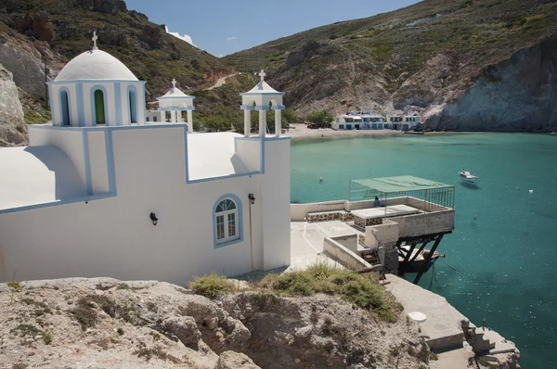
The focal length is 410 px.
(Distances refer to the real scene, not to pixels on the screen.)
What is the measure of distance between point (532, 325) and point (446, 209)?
576 cm

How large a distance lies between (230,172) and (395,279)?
666 centimetres

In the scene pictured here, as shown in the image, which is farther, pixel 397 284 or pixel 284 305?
pixel 397 284

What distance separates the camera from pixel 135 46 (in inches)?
2621

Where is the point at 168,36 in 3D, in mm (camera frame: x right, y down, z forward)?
(-21177, -28504, 79875)

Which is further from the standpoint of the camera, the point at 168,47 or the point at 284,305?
the point at 168,47

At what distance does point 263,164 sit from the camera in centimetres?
1364

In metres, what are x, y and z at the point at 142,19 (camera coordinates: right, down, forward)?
(-26.18, -31.72, 79.88)

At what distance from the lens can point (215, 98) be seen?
7150 cm

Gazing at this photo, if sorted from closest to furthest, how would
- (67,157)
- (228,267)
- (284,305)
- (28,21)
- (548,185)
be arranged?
1. (284,305)
2. (67,157)
3. (228,267)
4. (548,185)
5. (28,21)

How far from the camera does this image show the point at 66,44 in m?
57.2

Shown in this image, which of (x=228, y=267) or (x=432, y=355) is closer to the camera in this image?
(x=432, y=355)

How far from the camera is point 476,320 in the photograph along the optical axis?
16.6 metres

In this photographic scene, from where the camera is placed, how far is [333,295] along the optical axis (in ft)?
29.3

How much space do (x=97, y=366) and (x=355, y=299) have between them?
5544 millimetres

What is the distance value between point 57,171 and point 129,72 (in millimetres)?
3717

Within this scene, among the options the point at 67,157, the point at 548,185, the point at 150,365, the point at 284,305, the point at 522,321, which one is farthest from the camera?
the point at 548,185

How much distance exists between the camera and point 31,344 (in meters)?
5.05

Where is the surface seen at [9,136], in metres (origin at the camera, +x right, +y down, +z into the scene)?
(-16.49, -2.93, 25.45)

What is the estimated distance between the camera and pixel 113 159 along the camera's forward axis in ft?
34.8

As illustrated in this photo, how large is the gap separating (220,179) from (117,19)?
2819 inches

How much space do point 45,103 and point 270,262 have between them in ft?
128

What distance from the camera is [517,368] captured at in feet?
37.7
